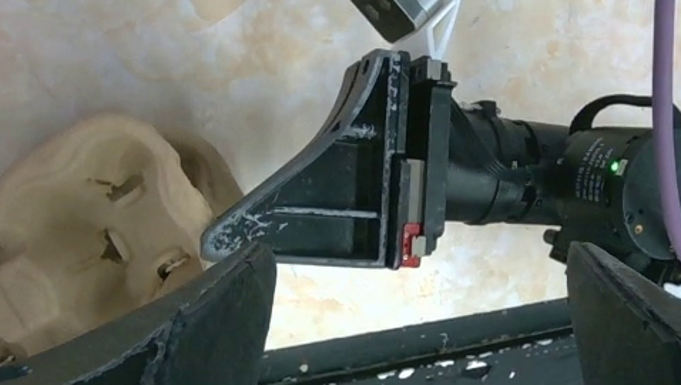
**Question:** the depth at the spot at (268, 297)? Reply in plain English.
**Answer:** About 152 mm.

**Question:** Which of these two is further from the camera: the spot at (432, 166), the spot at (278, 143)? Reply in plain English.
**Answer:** Looks like the spot at (278, 143).

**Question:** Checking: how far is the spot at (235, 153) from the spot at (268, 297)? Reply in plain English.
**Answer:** 286 mm

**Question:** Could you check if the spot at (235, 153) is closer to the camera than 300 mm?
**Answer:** no

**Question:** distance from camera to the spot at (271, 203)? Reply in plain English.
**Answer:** 284 mm or so.

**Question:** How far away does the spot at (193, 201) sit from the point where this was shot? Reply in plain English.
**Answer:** The depth is 295 mm.

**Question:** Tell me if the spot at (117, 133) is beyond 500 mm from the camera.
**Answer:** no

